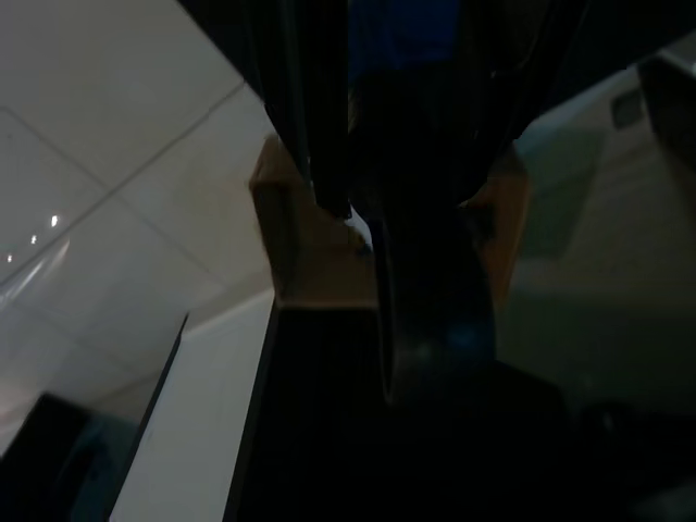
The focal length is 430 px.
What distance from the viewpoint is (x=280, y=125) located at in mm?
75

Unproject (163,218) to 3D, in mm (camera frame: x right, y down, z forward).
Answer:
(-376, -98, 890)

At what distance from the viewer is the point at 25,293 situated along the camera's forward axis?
3.380 ft

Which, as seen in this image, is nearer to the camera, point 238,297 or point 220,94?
point 220,94

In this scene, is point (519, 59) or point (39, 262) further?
point (39, 262)

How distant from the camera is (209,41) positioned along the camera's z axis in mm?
674

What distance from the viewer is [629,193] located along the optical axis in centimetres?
80.8

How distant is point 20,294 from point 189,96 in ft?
2.272

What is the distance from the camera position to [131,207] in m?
0.878

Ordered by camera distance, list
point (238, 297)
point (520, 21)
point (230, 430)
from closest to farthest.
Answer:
point (520, 21) < point (230, 430) < point (238, 297)

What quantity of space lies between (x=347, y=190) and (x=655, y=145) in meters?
0.880

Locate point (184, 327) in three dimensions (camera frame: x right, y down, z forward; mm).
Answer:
(-378, 144, 1009)

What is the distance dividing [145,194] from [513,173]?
2.237 feet

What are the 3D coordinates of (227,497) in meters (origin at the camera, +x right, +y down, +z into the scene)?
(-0.169, 0.329, 0.612)

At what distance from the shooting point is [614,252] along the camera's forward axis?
89.2 cm

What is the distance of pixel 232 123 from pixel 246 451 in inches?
21.32

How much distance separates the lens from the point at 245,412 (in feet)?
2.324

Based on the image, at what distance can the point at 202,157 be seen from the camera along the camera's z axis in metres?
0.804

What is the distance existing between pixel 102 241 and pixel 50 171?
16.8cm

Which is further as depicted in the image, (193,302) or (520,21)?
(193,302)

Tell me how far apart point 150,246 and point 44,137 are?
10.78 inches

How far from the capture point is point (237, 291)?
3.174ft

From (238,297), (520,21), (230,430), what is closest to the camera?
(520,21)
